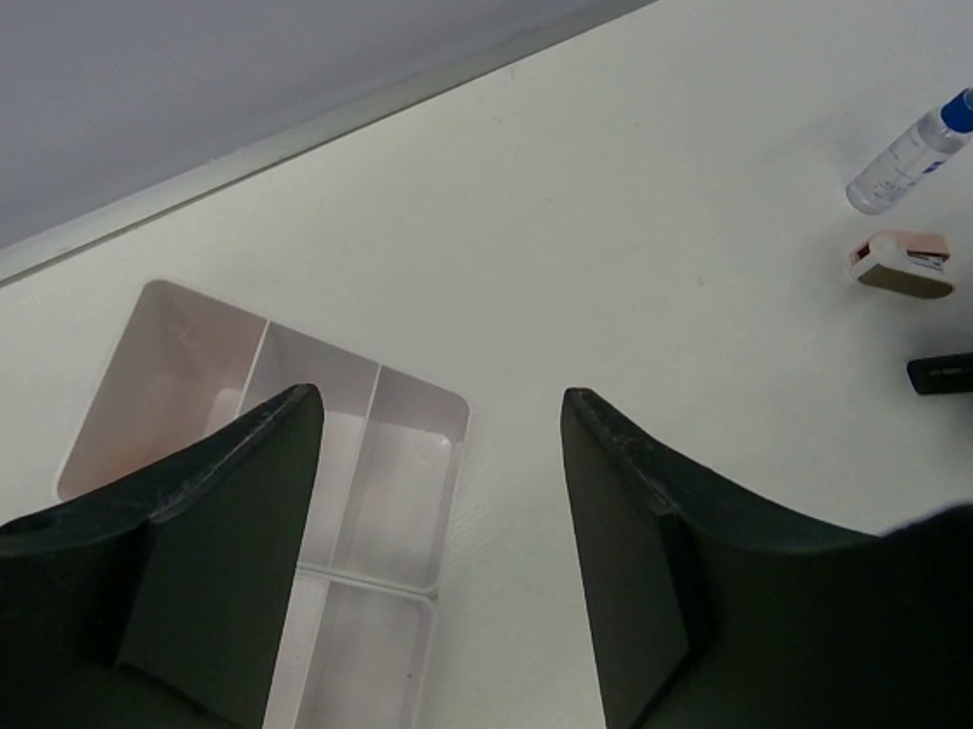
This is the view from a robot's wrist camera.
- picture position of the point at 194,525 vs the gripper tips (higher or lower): lower
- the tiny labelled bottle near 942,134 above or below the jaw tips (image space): above
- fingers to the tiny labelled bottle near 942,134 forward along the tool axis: 27.9 cm
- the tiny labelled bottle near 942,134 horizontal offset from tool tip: right: 30.3 cm
